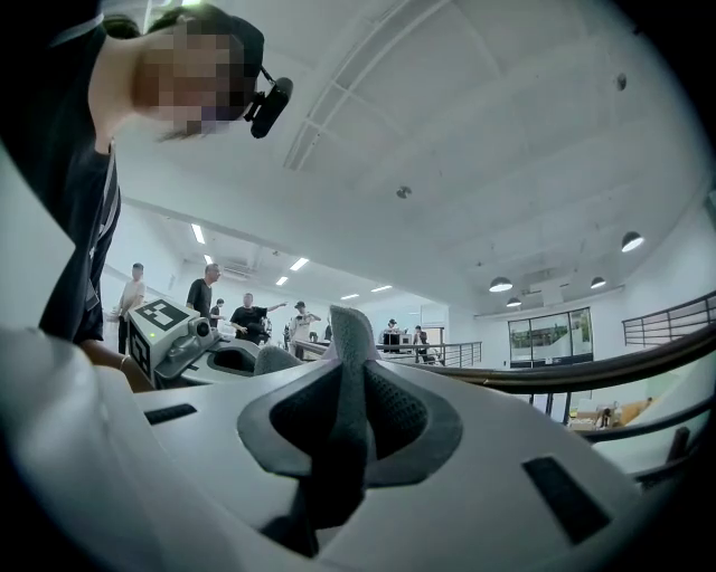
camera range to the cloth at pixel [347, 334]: 4.3 in.
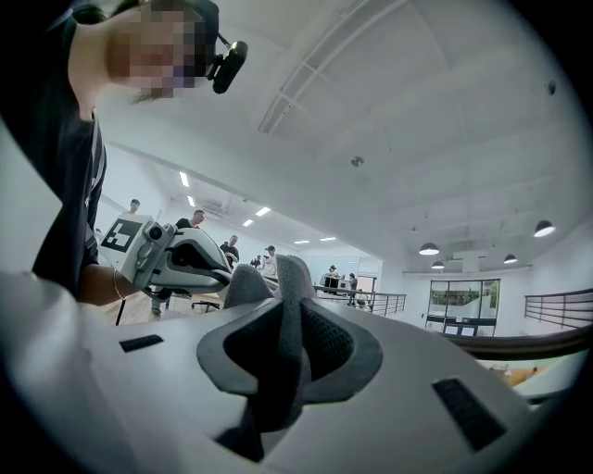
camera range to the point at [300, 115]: 78.0 in.
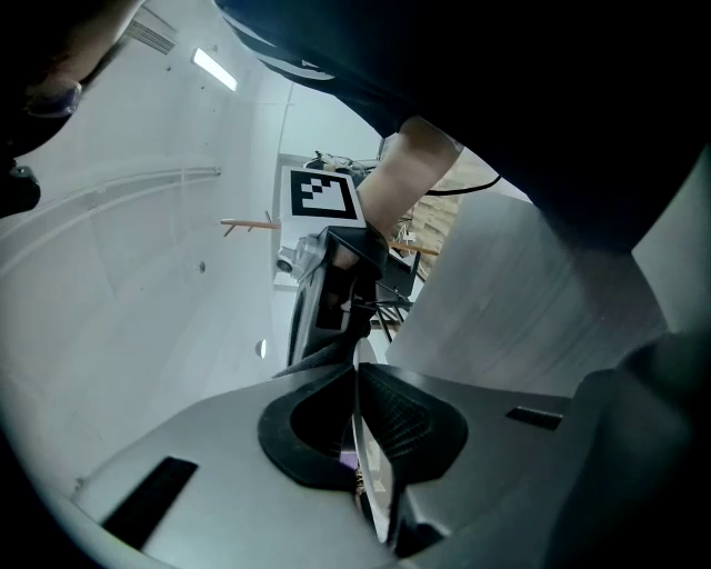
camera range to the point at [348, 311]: 5.1 in.
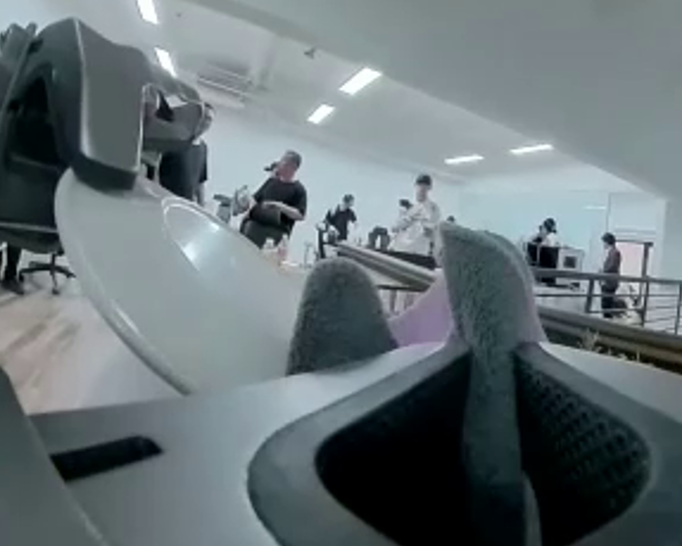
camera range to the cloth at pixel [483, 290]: 4.2 in.
